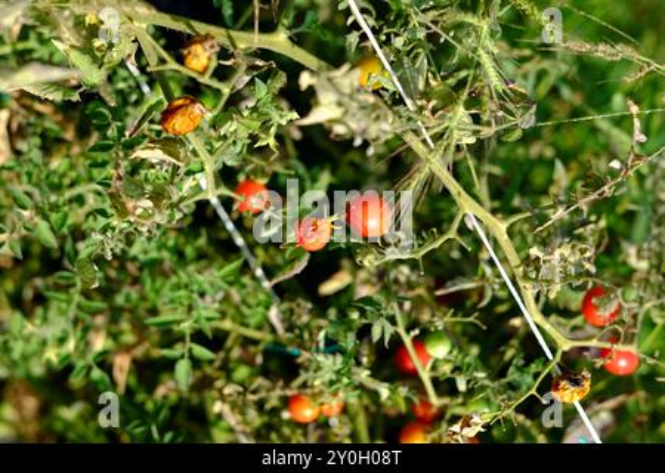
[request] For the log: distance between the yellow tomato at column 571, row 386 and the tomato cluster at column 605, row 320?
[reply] 0.10 metres
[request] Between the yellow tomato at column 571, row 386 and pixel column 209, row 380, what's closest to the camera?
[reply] the yellow tomato at column 571, row 386
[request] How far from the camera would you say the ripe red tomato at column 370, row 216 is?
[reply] 0.78 metres
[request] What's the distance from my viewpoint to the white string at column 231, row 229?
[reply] 0.88 metres
